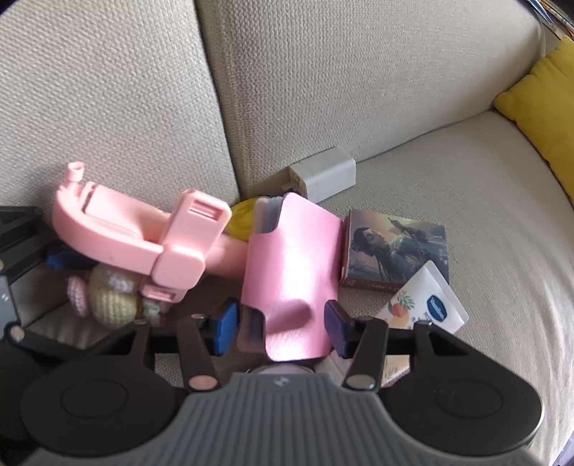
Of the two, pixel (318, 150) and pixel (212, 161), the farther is pixel (318, 150).
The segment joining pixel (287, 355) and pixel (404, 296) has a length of 9.0 cm.
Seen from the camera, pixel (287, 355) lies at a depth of 14.9 cm.
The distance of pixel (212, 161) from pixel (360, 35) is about 16.0 cm.
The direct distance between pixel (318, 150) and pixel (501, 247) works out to 22.6 cm.
